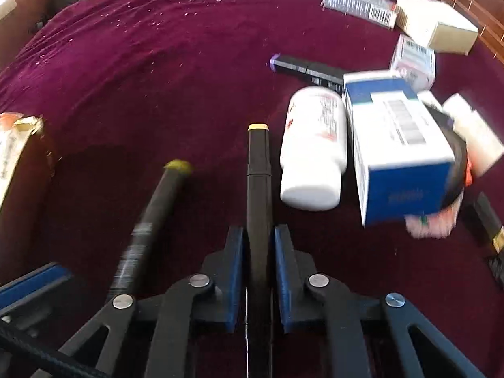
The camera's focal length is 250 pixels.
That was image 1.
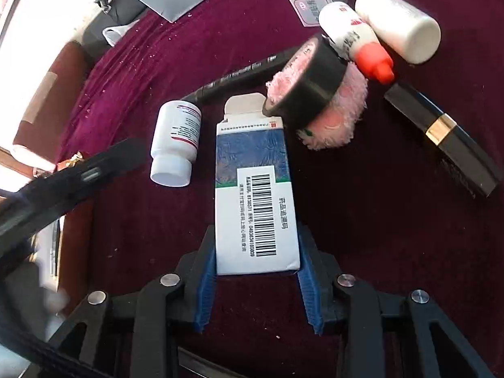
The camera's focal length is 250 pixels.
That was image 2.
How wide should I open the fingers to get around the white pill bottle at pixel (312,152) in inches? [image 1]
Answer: 1.3 inches.
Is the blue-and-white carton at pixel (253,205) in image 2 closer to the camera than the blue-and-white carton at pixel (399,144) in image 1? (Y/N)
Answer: N.
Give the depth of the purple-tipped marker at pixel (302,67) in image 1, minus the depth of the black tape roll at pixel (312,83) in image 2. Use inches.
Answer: 2.5 inches.
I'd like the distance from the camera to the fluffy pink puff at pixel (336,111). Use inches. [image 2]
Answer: 4.6 inches.
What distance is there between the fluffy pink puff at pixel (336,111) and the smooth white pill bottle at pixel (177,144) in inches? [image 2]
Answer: 4.4 inches.
